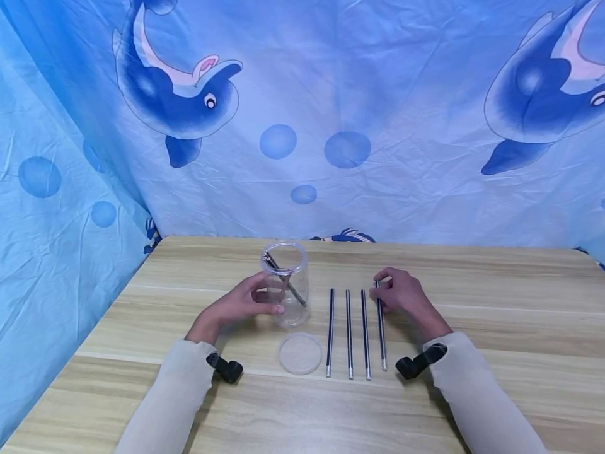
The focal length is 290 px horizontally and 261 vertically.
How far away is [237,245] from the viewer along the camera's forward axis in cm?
73.7

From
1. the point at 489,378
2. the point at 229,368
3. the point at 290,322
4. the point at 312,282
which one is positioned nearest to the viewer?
the point at 489,378

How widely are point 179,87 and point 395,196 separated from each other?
0.471m

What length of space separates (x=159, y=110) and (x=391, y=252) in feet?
1.924

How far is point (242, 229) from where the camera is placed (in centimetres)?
75.1

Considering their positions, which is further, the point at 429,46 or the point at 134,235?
the point at 134,235

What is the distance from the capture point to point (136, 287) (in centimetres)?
63.0

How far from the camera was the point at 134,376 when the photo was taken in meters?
0.479

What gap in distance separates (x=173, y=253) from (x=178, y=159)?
26.3cm

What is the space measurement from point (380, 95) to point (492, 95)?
0.571ft

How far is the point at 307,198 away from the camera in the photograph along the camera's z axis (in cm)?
64.9

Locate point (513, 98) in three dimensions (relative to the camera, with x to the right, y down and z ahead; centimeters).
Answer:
(33.3, -22.5, 47.2)

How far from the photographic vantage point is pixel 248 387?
45.6 centimetres

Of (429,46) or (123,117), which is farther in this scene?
(123,117)

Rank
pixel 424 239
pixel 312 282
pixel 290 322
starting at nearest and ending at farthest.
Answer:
pixel 290 322
pixel 312 282
pixel 424 239

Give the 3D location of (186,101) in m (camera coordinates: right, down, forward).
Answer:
(-0.208, -0.250, 0.520)

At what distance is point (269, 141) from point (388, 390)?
1.675 feet

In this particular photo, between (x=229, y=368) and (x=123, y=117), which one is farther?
(x=123, y=117)

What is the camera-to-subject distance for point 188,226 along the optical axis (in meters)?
0.762

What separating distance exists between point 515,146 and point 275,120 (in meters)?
0.427

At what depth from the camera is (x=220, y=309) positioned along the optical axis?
1.523ft

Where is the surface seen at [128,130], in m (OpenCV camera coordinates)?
(-0.347, -0.214, 0.572)

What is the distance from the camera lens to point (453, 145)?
1.750ft
